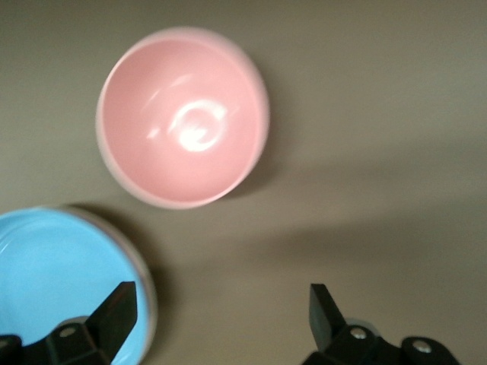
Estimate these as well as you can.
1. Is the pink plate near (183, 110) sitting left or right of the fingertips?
Left.
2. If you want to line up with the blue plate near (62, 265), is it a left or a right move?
Left.
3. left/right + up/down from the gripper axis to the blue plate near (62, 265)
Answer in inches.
Left by 6.9 in, down by 1.6 in.
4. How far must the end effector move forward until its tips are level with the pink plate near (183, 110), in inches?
4.5 in.
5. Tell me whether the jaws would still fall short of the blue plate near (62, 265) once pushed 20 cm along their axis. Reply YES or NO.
NO.
